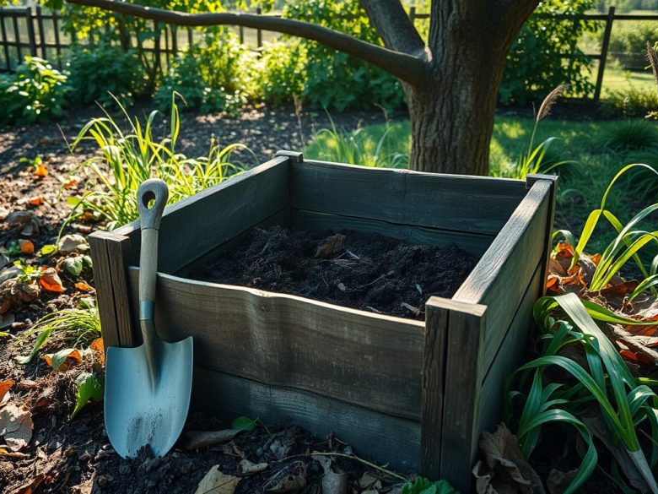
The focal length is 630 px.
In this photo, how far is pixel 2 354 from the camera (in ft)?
7.79

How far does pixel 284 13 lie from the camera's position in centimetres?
845

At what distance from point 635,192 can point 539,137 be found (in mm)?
1779

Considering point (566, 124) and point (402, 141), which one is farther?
point (566, 124)

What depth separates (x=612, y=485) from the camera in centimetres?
170

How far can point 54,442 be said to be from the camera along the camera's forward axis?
1837 millimetres

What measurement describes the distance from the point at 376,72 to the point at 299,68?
102 cm

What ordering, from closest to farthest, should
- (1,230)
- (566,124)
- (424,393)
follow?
(424,393) < (1,230) < (566,124)

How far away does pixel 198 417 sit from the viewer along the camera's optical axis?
5.96 ft

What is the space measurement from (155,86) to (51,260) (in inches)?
230

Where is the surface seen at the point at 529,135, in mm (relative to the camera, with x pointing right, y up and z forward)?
(1984, 1105, 6320)

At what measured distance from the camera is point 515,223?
180 centimetres

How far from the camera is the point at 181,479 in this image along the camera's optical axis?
5.29 ft

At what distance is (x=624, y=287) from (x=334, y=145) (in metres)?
2.45

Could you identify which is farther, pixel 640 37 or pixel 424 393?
pixel 640 37

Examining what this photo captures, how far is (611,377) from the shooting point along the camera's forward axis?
1.62 m

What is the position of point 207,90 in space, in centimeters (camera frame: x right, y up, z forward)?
(-147, 190, 759)

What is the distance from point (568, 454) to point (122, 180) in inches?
92.2

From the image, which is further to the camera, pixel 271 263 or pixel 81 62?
pixel 81 62

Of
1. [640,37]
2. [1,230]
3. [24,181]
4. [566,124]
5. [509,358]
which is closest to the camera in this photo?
[509,358]

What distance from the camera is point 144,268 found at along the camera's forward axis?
1661mm

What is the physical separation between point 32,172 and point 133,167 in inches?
76.6

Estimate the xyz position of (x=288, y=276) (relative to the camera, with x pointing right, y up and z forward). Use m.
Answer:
(-0.13, -0.10, 2.03)
